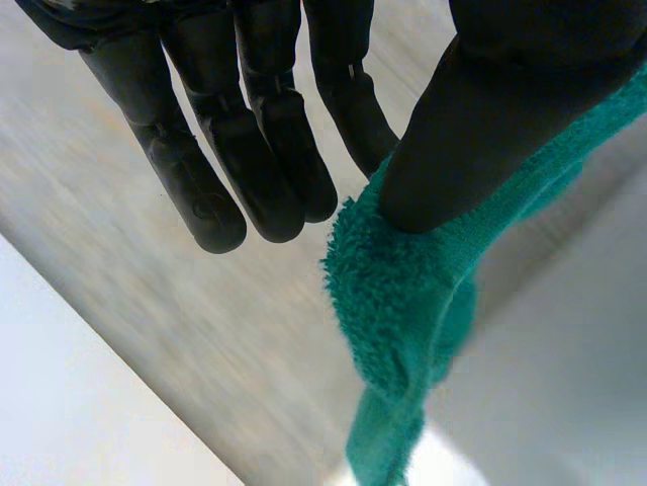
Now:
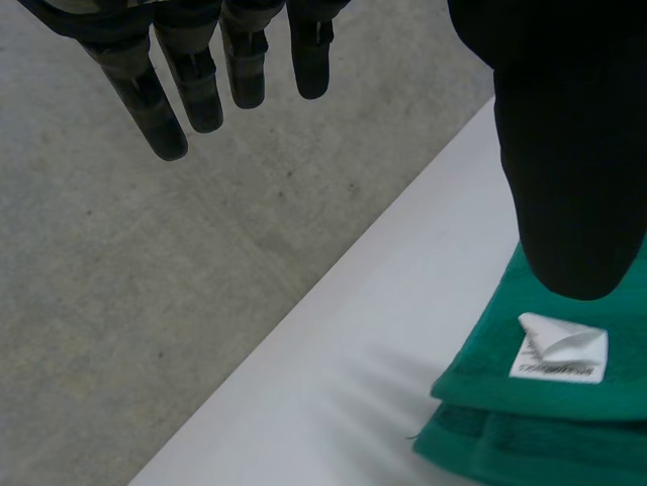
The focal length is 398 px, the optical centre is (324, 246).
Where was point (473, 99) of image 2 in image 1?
out of view
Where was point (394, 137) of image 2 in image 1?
out of view
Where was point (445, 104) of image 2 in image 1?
out of view
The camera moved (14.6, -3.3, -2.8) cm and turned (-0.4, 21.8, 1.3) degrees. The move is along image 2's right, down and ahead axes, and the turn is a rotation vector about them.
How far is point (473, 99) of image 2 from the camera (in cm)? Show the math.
In image 1: out of view, so can't triangulate
Depth by eye ≈ 82.9 cm
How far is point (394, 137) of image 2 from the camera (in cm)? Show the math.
In image 1: out of view, so can't triangulate
Depth by eye ≈ 75.5 cm
